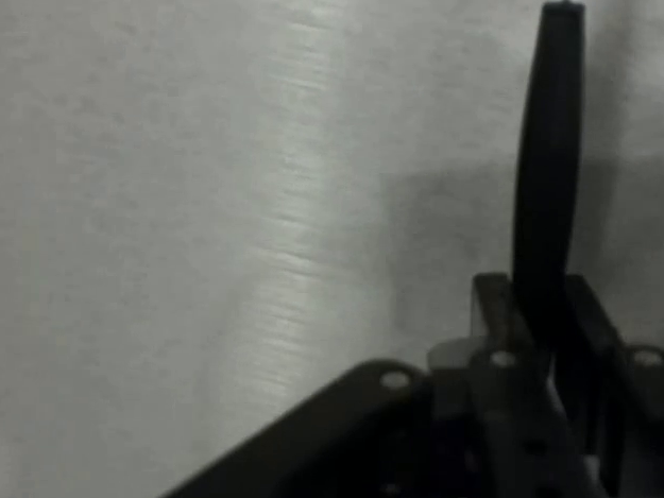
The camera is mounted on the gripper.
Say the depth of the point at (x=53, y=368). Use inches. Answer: around 9.9 in
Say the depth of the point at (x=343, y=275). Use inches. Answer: around 8.2 in
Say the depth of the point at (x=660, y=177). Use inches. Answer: around 6.9 in
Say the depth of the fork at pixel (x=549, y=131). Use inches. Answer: around 5.3 in
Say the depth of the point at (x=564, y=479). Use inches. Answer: around 3.6 in
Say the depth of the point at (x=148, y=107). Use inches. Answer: around 8.1 in
